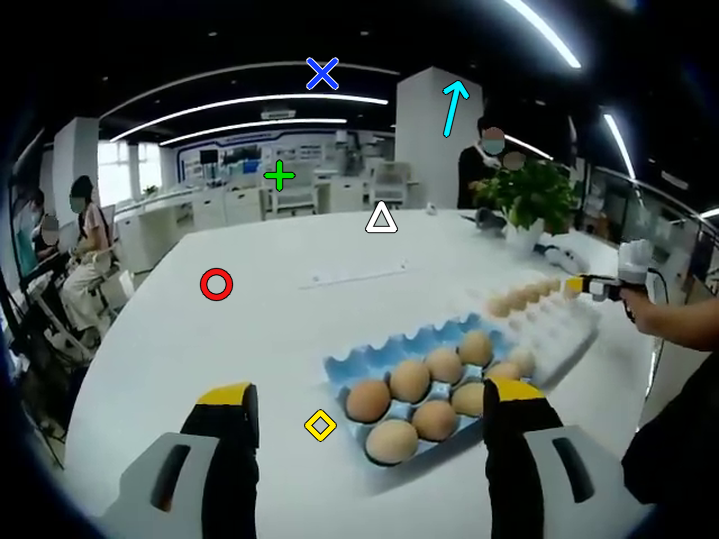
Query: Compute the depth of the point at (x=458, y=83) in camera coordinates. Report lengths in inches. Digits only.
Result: 98.0
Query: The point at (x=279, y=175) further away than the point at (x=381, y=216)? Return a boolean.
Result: True
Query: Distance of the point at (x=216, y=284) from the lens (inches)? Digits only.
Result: 17.6
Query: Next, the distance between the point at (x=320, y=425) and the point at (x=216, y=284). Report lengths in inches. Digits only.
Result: 15.5
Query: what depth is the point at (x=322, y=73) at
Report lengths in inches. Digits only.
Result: 119.7
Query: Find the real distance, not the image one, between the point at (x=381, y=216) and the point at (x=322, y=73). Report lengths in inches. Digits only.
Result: 154.9
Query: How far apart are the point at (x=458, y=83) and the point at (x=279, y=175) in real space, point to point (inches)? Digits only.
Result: 114.3
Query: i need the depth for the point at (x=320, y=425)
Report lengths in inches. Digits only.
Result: 8.0
